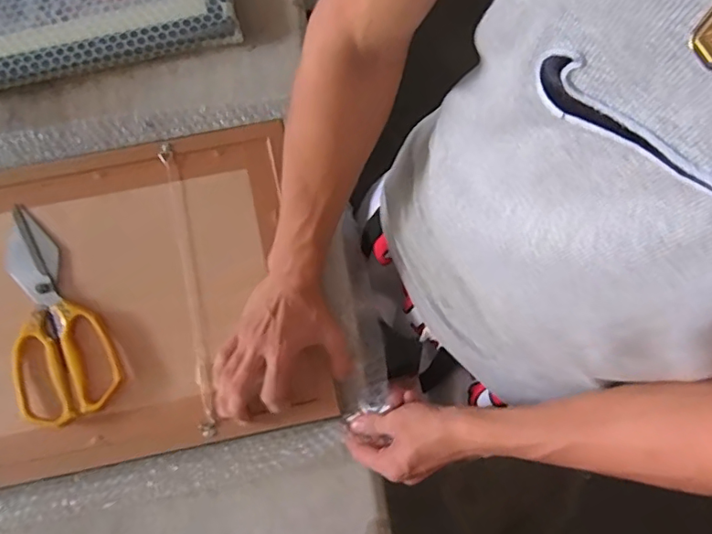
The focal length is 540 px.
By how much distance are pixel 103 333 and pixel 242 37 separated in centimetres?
36.4

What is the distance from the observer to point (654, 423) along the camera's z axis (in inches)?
13.96

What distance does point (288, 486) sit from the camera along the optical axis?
525 mm

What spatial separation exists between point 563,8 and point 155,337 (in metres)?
0.467

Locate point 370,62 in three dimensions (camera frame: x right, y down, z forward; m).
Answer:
(0.009, -0.135, 0.356)

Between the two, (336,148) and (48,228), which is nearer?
(336,148)

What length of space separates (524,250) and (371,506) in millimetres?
348

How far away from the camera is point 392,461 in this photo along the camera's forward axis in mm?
469

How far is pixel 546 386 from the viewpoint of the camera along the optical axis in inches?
17.23

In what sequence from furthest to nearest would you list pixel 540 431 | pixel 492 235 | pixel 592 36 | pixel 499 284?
pixel 540 431 → pixel 499 284 → pixel 492 235 → pixel 592 36

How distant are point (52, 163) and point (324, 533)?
1.554ft

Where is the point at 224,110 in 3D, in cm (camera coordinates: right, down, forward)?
(-14.8, -17.6, 60.3)

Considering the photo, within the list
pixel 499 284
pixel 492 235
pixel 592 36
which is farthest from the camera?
pixel 499 284

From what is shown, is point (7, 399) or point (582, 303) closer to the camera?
point (582, 303)

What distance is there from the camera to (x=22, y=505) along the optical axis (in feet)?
1.660

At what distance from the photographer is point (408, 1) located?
0.308 meters

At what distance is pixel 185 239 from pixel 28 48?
0.289 m

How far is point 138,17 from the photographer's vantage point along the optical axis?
23.71 inches

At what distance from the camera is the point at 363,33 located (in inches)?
13.12

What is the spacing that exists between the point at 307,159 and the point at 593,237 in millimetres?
237

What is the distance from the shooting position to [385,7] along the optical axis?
311mm

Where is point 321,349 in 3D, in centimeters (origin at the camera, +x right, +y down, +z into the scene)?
(-3.3, 7.8, 51.0)

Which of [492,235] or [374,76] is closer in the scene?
[492,235]
